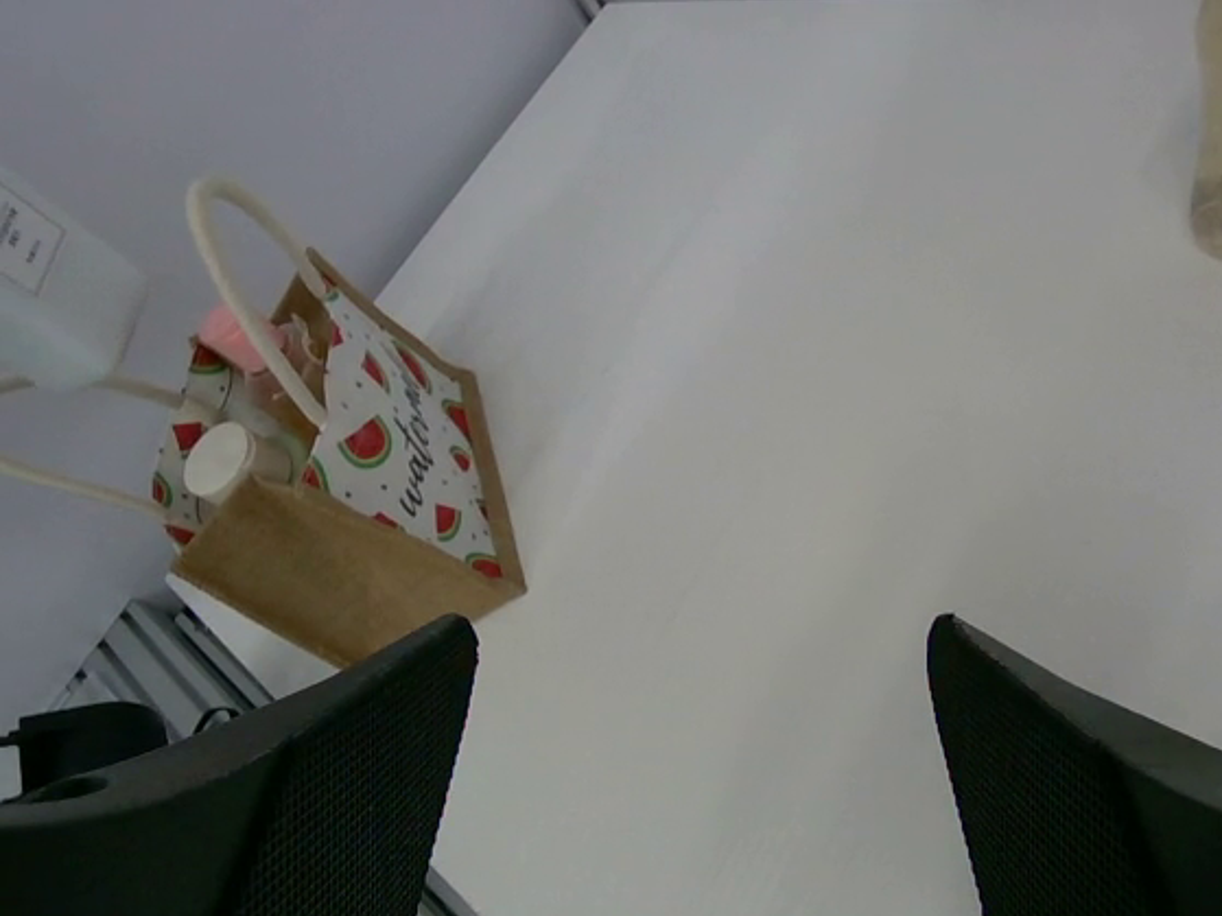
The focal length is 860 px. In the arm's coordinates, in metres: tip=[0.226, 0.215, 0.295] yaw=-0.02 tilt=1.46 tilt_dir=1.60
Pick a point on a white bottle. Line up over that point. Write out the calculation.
White bottle: at (75, 346)
Spot straight below the gripper: (994, 878)
Gap right in the image ≈ -0.308 m
Gap up in the image ≈ 0.199 m
Image right, in the arm's axes = (cos(yaw), sin(yaw)) = (cos(-0.02), sin(-0.02)) = (1.000, -0.020)
Image up, in the arm's axes = (-sin(yaw), cos(yaw)) = (0.020, 1.000)
Move = gap right · image right + gap up · image up = -0.308 · (1.000, -0.020) + 0.199 · (0.020, 1.000) = (-0.304, 0.205) m
Goal = tip + move = (0.226, 0.215) + (-0.304, 0.205) = (-0.078, 0.420) m
Length of the move = √((-0.304)² + 0.205²) = 0.367 m
Lined up already (within 0.02 m)? 0.367 ≥ 0.02, so no
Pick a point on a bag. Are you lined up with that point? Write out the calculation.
Bag: at (390, 536)
Spot straight below the gripper: (994, 878)
Gap right in the image ≈ -0.279 m
Gap up in the image ≈ 0.184 m
Image right, in the arm's axes = (cos(yaw), sin(yaw)) = (cos(-0.02), sin(-0.02)) = (1.000, -0.020)
Image up, in the arm's axes = (-sin(yaw), cos(yaw)) = (0.020, 1.000)
Move = gap right · image right + gap up · image up = -0.279 · (1.000, -0.020) + 0.184 · (0.020, 1.000) = (-0.275, 0.190) m
Goal = tip + move = (0.226, 0.215) + (-0.275, 0.190) = (-0.049, 0.405) m
Length of the move = √((-0.275)² + 0.190²) = 0.334 m
Lined up (within 0.02 m)? 0.334 ≥ 0.02, so no
